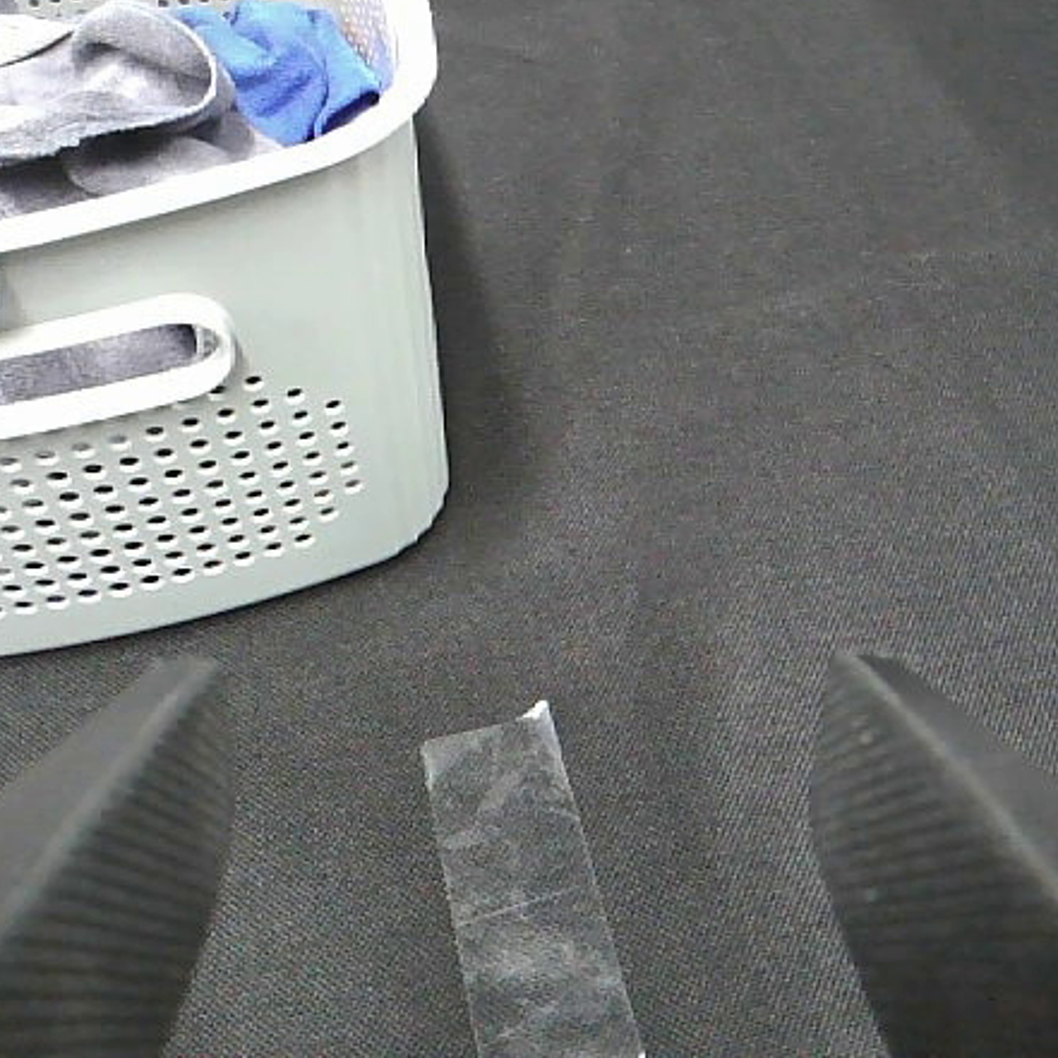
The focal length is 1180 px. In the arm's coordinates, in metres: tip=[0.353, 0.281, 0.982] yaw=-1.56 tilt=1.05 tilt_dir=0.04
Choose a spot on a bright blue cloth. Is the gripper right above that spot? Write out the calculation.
Bright blue cloth: pixel (296, 56)
Going straight down, the gripper lands: below the image
Offset right in the image ≈ -0.100 m
Offset up in the image ≈ 0.391 m
Image right, in the arm's axes = (cos(yaw), sin(yaw)) = (cos(-1.56), sin(-1.56)) = (0.011, -1.000)
Image up, in the arm's axes = (-sin(yaw), cos(yaw)) = (1.000, 0.011)
Move = offset right * image right + offset up * image up = -0.100 * (0.011, -1.000) + 0.391 * (1.000, 0.011) = (0.390, 0.104) m
Target = tip + move = (0.353, 0.281) + (0.390, 0.104) = (0.743, 0.385) m
Distance to move = sqrt(0.390^2 + 0.104^2) = 0.404 m
Lined up (within 0.02 m)? 0.404 >= 0.02, so no
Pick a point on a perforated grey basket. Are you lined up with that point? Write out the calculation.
Perforated grey basket: pixel (236, 507)
Going straight down, the gripper lands: below the image
Offset right in the image ≈ -0.096 m
Offset up in the image ≈ 0.169 m
Image right, in the arm's axes = (cos(yaw), sin(yaw)) = (cos(-1.56), sin(-1.56)) = (0.011, -1.000)
Image up, in the arm's axes = (-sin(yaw), cos(yaw)) = (1.000, 0.011)
Move = offset right * image right + offset up * image up = -0.096 * (0.011, -1.000) + 0.169 * (1.000, 0.011) = (0.168, 0.098) m
Target = tip + move = (0.353, 0.281) + (0.168, 0.098) = (0.521, 0.379) m
Distance to move = sqrt(0.168^2 + 0.098^2) = 0.194 m
Lined up (within 0.02 m)? 0.194 >= 0.02, so no
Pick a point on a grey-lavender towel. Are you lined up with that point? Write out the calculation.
Grey-lavender towel: pixel (68, 87)
Going straight down, the gripper lands: below the image
Offset right in the image ≈ -0.181 m
Offset up in the image ≈ 0.347 m
Image right, in the arm's axes = (cos(yaw), sin(yaw)) = (cos(-1.56), sin(-1.56)) = (0.011, -1.000)
Image up, in the arm's axes = (-sin(yaw), cos(yaw)) = (1.000, 0.011)
Move = offset right * image right + offset up * image up = -0.181 * (0.011, -1.000) + 0.347 * (1.000, 0.011) = (0.345, 0.185) m
Target = tip + move = (0.353, 0.281) + (0.345, 0.185) = (0.698, 0.466) m
Distance to move = sqrt(0.345^2 + 0.185^2) = 0.391 m
Lined up (within 0.02 m)? 0.391 >= 0.02, so no
